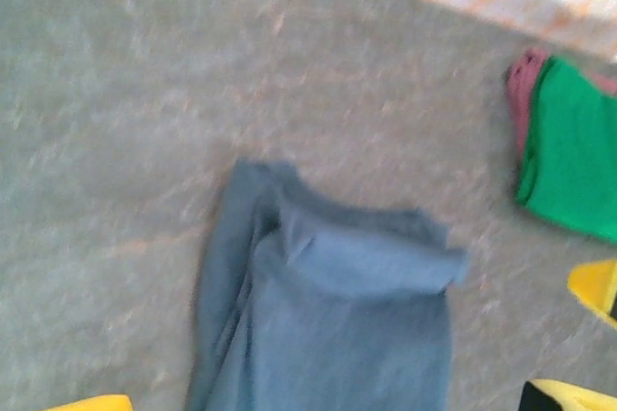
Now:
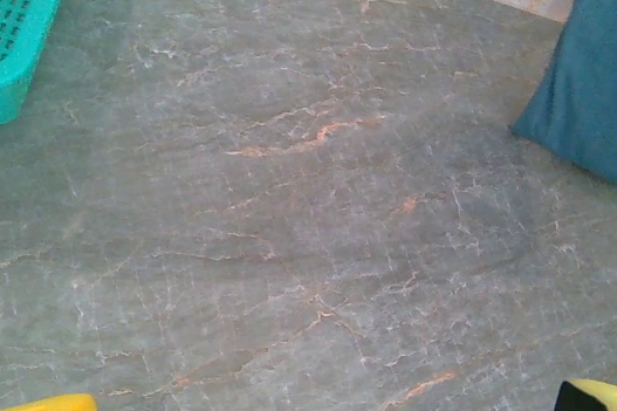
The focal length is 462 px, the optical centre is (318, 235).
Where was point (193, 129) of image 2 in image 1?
[55, 228]
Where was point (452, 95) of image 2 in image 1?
[379, 136]
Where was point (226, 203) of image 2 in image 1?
[103, 323]
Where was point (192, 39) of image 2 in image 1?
[47, 95]
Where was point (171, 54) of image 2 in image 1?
[18, 122]
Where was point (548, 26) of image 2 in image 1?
[490, 32]
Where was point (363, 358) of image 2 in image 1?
out of view
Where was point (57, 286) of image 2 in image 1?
out of view
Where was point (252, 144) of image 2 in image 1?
[134, 238]
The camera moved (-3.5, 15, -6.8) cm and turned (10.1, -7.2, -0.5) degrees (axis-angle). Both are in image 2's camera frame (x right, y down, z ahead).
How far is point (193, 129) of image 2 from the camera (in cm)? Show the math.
Match in image 1: (55, 228)
Lens distortion: small
With the camera's turn undone = (55, 228) rotated by (-10.1, 7.2, 0.5) degrees = (124, 306)
Parallax in y = 306 - 129 = 177 px
Pixels from centre = 306 - 235 = 71 px
Depth = (focal length * move down - pixels from centre * move ahead) / parallax = (462 * 15 - 71 * (-6.8)) / 177 = (6930 - (-482.8)) / 177 = 7412.8 / 177 = 41.9 cm
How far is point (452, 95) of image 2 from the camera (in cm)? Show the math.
Match in image 1: (379, 136)
Lens distortion: small
With the camera's turn undone = (379, 136) rotated by (-10.1, 7.2, 0.5) degrees = (438, 218)
Parallax in y = 218 - 95 = 123 px
Pixels from centre = 218 - 235 = -17 px
Depth = (focal length * move down - pixels from centre * move ahead) / parallax = (462 * 15 - (-17) * (-6.8)) / 123 = (6930 - 115.6) / 123 = 6814.4 / 123 = 55.4 cm
